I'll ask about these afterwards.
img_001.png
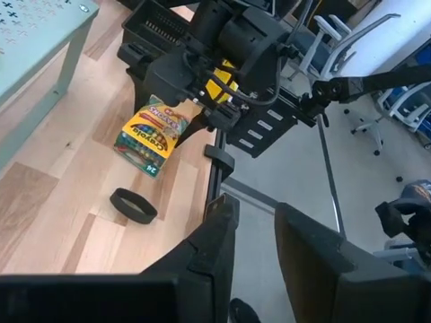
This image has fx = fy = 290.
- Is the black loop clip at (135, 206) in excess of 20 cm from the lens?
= yep
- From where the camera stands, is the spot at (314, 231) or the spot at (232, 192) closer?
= spot at (314, 231)
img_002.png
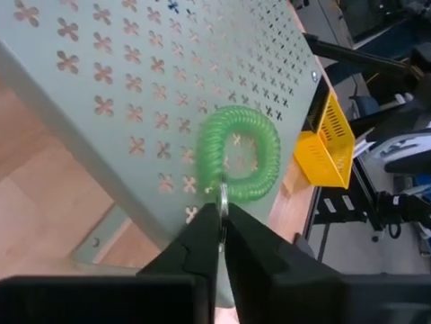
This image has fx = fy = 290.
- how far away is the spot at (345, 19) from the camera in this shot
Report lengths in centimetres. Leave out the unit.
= 385.5
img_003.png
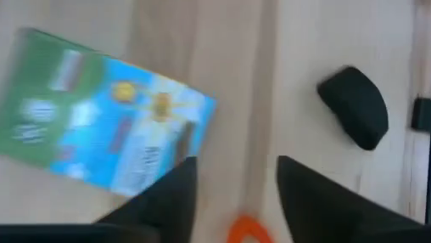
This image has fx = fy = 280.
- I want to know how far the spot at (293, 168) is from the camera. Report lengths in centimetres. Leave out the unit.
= 9.2
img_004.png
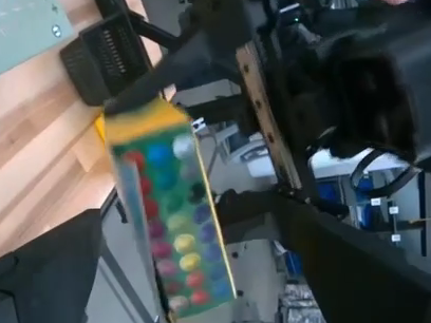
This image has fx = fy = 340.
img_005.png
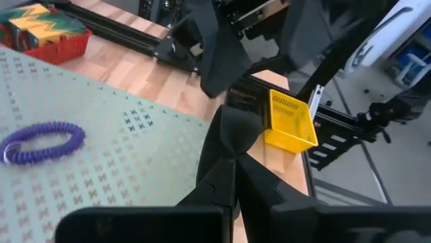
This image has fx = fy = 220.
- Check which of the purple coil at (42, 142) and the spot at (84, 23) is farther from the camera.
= spot at (84, 23)
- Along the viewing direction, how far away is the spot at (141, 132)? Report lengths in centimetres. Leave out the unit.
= 24.2
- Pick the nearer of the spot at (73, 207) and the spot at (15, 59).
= spot at (73, 207)
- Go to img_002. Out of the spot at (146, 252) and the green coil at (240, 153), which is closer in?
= green coil at (240, 153)
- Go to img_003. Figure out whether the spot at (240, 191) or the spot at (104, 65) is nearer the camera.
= spot at (104, 65)
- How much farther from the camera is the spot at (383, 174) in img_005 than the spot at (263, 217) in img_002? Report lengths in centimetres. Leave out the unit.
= 193.5
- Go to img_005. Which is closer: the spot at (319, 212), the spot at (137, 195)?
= spot at (319, 212)
